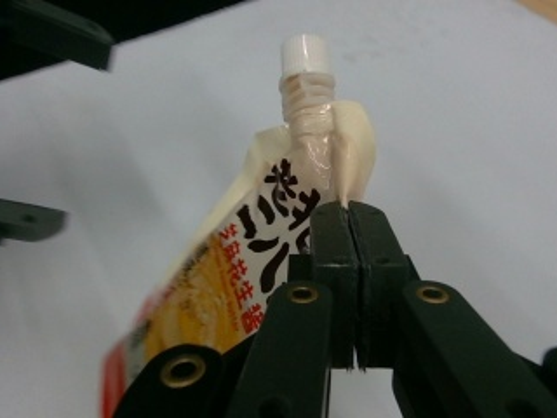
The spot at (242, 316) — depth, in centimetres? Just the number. 13.7
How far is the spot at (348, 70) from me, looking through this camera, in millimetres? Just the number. 300
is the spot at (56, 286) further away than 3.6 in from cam Yes.
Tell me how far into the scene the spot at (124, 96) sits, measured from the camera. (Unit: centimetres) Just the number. 29.9
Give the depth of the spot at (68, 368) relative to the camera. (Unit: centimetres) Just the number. 19.3
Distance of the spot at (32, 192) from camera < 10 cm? No.
